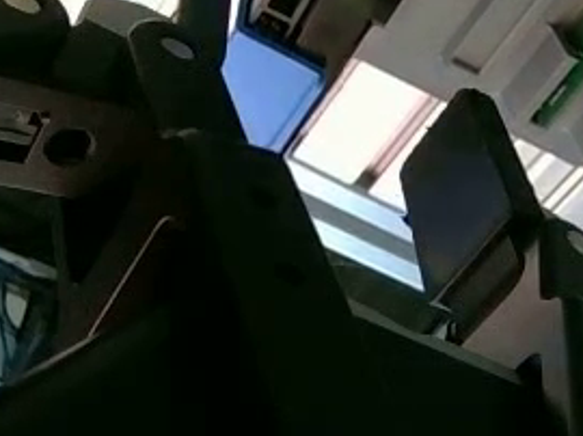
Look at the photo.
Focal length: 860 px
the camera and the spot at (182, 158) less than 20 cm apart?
Yes.
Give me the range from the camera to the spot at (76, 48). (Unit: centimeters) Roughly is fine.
~11 cm.
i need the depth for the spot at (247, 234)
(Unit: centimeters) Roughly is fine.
~8 cm.
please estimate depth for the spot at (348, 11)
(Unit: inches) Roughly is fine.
~6 in.
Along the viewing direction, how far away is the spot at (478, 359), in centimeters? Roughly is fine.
~10 cm.
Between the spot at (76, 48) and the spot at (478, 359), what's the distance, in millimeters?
~63 mm.
